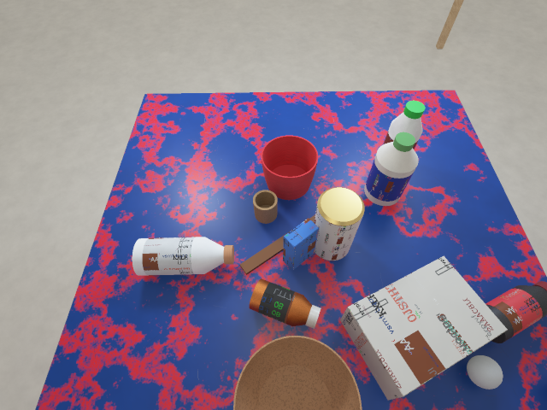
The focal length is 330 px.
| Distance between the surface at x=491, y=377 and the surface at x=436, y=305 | 10.4cm |
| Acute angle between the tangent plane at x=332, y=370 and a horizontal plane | 63° |
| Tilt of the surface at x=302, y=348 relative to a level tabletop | 68° |
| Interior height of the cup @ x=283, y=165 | 7.0cm |
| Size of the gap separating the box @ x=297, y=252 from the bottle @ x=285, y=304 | 4.0cm |
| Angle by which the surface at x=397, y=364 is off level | 0° |
